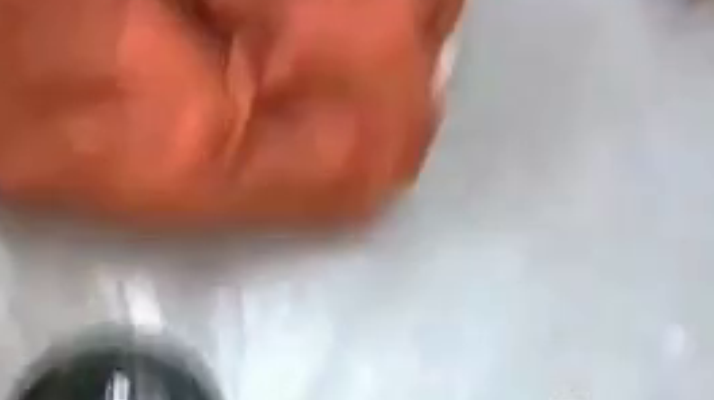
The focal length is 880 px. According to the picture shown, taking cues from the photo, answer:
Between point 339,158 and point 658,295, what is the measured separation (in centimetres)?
13.9

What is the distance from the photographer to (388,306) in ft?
1.032

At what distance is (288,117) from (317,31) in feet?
0.100

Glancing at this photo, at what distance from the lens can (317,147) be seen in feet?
0.990

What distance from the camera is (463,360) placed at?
311mm

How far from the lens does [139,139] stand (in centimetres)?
27.8

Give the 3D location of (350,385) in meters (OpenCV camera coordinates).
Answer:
(-0.003, 0.063, 0.294)

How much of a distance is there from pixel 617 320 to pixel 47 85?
22.3cm

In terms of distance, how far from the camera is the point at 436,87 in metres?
0.316

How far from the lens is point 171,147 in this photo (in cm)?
27.7

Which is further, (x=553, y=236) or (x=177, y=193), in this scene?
(x=553, y=236)

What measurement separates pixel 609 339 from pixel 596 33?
15.3 cm

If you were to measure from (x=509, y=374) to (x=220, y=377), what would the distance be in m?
0.103

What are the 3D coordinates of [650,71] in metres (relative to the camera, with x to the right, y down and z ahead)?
(0.129, -0.056, 0.415)

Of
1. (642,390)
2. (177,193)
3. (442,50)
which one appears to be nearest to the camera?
(177,193)

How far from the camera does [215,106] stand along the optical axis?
28.8 cm

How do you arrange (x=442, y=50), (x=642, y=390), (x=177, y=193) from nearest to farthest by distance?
(x=177, y=193), (x=642, y=390), (x=442, y=50)

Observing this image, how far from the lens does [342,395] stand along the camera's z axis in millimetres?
291

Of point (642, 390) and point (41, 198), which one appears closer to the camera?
point (41, 198)

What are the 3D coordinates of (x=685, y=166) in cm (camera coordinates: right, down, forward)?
(13.6, -1.3, 38.9)

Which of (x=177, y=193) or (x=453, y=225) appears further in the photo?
(x=453, y=225)

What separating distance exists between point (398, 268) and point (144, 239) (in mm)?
93

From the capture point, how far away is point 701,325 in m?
0.346
